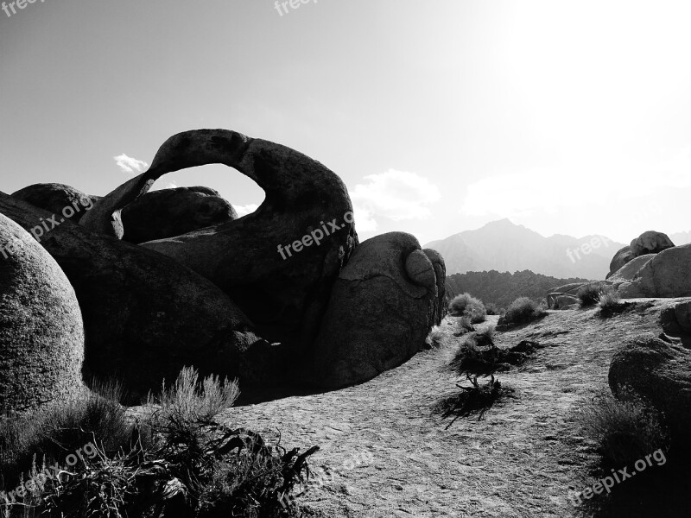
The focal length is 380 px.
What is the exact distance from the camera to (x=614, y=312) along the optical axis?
1018 centimetres

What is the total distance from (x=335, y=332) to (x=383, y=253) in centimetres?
312

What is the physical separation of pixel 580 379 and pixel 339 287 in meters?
6.82

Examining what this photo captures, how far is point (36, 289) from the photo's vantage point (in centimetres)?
554

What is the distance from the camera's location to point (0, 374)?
4762mm

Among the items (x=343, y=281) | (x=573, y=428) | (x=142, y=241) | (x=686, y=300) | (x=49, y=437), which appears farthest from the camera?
(x=142, y=241)

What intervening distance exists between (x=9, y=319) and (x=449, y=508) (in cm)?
587

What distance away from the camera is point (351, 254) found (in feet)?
42.2

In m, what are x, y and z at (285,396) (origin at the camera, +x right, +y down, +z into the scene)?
(-1.30, 2.99, 8.27)

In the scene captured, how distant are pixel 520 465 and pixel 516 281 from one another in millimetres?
53897

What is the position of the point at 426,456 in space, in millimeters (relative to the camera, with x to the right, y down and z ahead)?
(1077, 2632, 5078)

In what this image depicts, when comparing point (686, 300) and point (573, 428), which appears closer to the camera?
point (573, 428)

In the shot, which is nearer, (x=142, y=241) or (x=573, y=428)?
(x=573, y=428)

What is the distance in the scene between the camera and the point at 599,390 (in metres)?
6.06

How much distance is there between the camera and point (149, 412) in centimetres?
575

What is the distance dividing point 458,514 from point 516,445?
5.53 feet

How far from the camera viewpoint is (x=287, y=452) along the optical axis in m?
4.64

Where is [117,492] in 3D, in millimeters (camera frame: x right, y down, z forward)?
(-1907, 1950, 3178)

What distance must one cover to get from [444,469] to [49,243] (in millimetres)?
8171

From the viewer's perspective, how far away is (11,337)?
496cm

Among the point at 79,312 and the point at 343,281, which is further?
the point at 343,281

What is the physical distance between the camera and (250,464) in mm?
3807

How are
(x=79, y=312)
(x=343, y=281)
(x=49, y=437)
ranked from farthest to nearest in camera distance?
(x=343, y=281), (x=79, y=312), (x=49, y=437)
